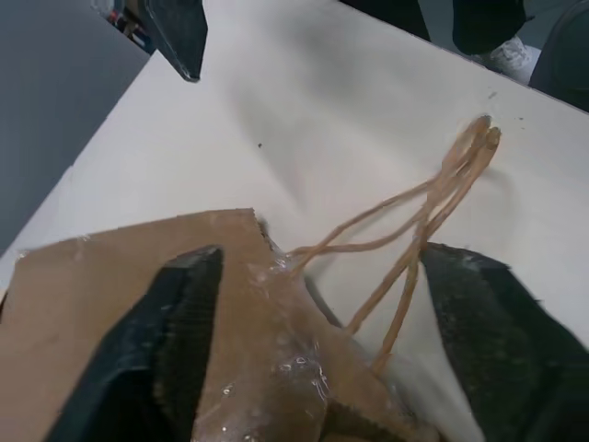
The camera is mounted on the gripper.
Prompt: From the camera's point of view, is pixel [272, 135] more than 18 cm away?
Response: yes

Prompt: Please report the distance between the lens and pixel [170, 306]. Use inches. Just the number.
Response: 2.7

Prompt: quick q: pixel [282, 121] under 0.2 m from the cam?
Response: no

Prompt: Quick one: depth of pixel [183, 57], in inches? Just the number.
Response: 5.7

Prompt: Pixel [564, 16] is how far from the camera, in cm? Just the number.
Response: 28.8

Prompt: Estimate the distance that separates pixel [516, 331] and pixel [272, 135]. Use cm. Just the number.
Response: 23.4

